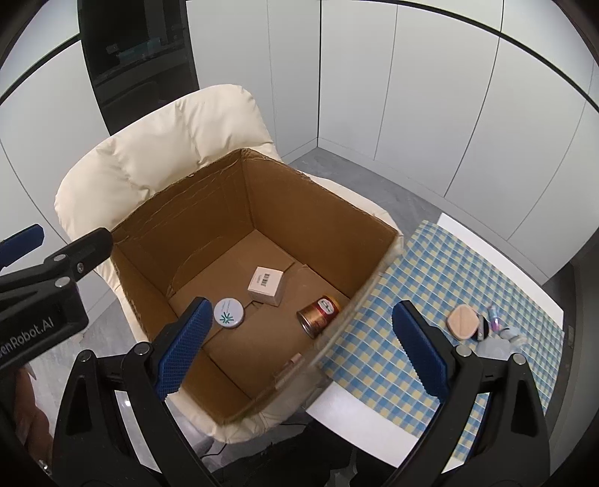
**I'm trying to figure out if the surface at (212, 76) or the surface at (193, 157) is closer to the camera. Which?
A) the surface at (193, 157)
B) the surface at (212, 76)**
A)

**Quick one: depth of the surface at (226, 221)?
A) 18 inches
B) 34 inches**
A)

**How big is the depth gap between the surface at (319, 132) and the surface at (199, 206)?
A) 42 inches
B) 25 inches
C) 69 inches**
A)

**In this photo, does the surface at (215, 90) lie less than 8 inches from the point the shot was taken from?
A) No
B) Yes**
A)

**For this image, determine the depth of the surface at (342, 135).
A) 27 inches
B) 53 inches**
B)

